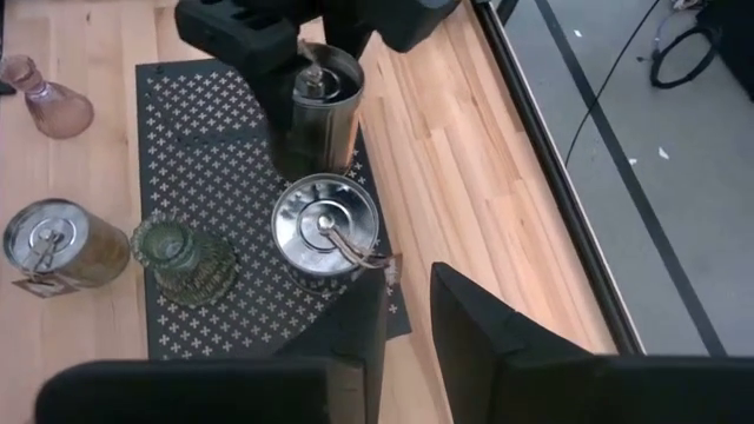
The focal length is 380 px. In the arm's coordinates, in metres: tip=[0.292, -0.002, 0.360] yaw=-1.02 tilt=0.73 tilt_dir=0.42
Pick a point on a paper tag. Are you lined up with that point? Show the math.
Paper tag: pixel (51, 287)
Where the gripper would land, going straight down: (345, 341)
Offset right in the image ~ -0.308 m
Offset up in the image ~ 0.045 m
Image right, in the arm's axes = (cos(yaw), sin(yaw)) = (cos(-1.02), sin(-1.02)) = (0.523, -0.852)
Image up, in the arm's axes = (-sin(yaw), cos(yaw)) = (0.852, 0.523)
Move = offset right * image right + offset up * image up = -0.308 * (0.523, -0.852) + 0.045 * (0.852, 0.523) = (-0.123, 0.286) m
New position = tip + move = (0.292, -0.002) + (-0.123, 0.286) = (0.169, 0.284) m
Distance to move = sqrt((-0.123)**2 + 0.286**2) = 0.311 m
Lined up (within 0.02 m)? 0.311 >= 0.02, so no
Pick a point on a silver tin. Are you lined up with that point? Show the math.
Silver tin: pixel (85, 253)
Where the gripper would land, going straight down: (345, 341)
Offset right in the image ~ -0.269 m
Offset up in the image ~ 0.076 m
Image right, in the arm's axes = (cos(yaw), sin(yaw)) = (cos(-1.02), sin(-1.02)) = (0.523, -0.852)
Image up, in the arm's axes = (-sin(yaw), cos(yaw)) = (0.852, 0.523)
Move = offset right * image right + offset up * image up = -0.269 * (0.523, -0.852) + 0.076 * (0.852, 0.523) = (-0.076, 0.269) m
New position = tip + move = (0.292, -0.002) + (-0.076, 0.269) = (0.216, 0.267) m
Distance to move = sqrt((-0.076)**2 + 0.269**2) = 0.280 m
Lined up (within 0.02 m)? 0.280 >= 0.02, so no
